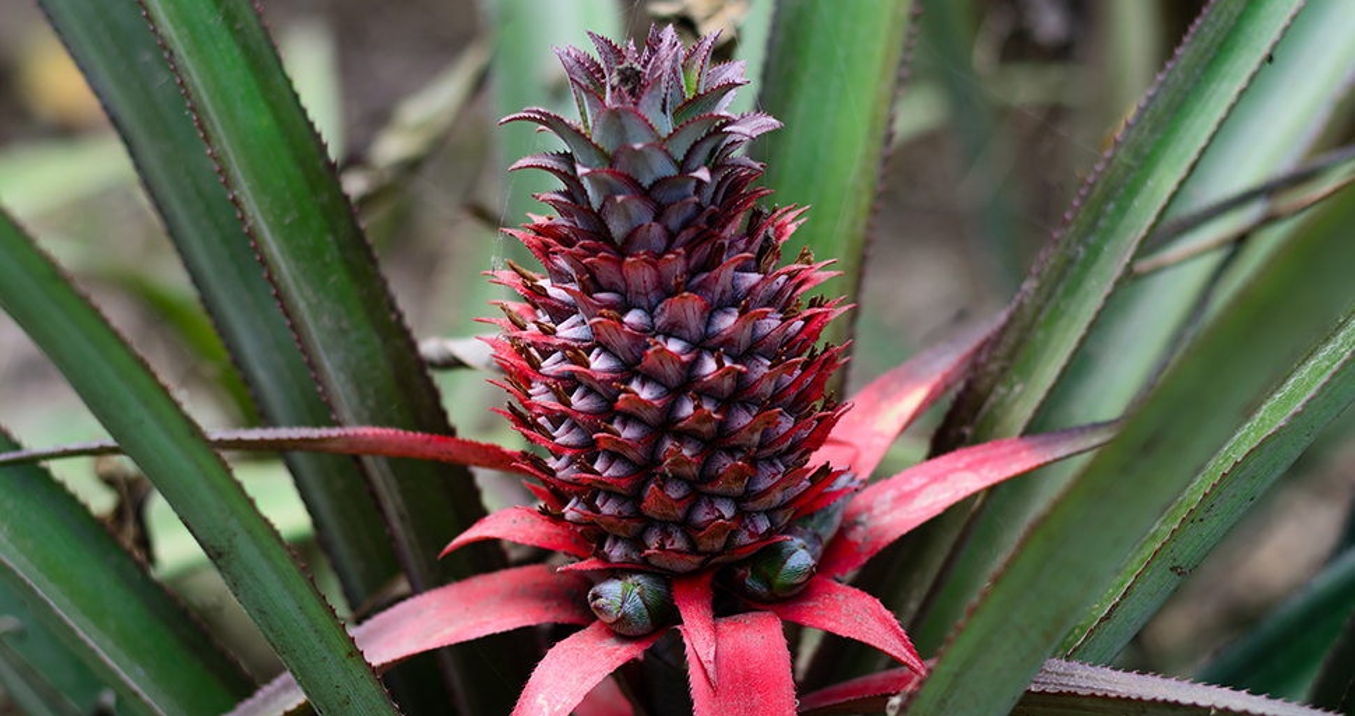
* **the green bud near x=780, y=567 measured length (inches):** 1.0
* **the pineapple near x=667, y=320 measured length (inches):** 5.6
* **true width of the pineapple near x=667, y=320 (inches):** 3.7
